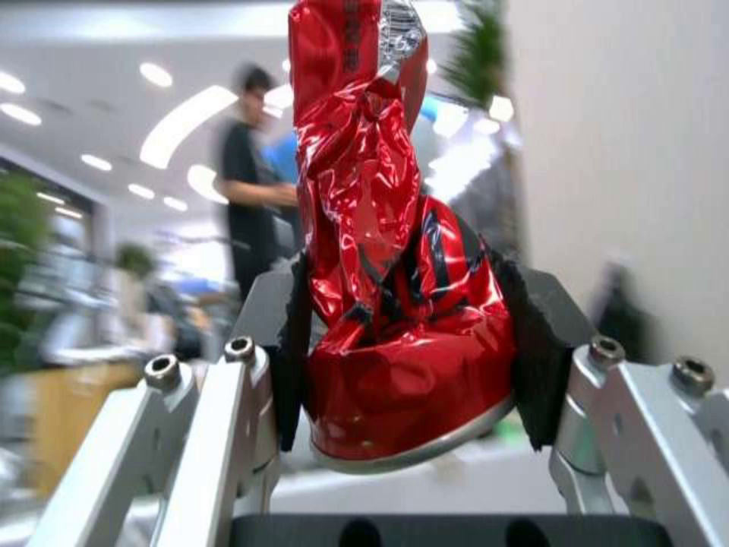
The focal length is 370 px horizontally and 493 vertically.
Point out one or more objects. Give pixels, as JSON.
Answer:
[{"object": "wrapper", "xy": [395, 303]}]

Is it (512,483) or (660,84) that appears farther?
(660,84)

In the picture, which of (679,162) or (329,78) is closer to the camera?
(329,78)

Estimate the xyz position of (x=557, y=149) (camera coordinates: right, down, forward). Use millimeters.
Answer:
(753, -363, 1452)

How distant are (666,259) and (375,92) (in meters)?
1.27

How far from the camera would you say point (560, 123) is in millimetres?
1415

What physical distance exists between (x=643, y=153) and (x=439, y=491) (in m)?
1.02

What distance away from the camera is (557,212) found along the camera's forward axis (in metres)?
1.49

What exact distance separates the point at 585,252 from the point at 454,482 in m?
1.09

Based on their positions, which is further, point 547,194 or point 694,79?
point 547,194

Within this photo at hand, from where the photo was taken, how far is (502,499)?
0.59 metres

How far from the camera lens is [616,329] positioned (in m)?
1.26

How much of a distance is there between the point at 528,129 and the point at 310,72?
1709 millimetres

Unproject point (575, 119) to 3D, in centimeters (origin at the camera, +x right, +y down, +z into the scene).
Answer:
(76.6, -41.7, 134.1)

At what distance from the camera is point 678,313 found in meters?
1.04

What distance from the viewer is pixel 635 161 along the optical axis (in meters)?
1.12

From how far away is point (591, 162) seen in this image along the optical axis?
1.29 meters

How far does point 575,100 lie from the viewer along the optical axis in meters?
1.33
